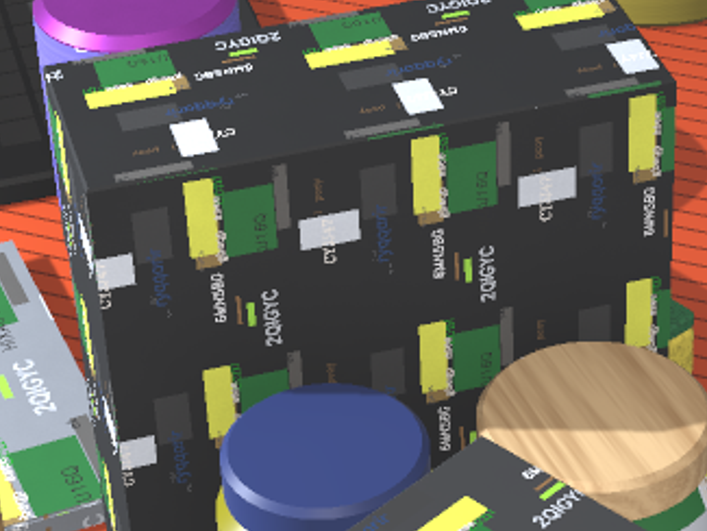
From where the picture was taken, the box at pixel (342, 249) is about 68.7cm away.
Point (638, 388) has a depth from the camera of 70.0cm.
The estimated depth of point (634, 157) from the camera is 69.7cm.
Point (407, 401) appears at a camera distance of 72.3cm.
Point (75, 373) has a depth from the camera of 90.4cm.
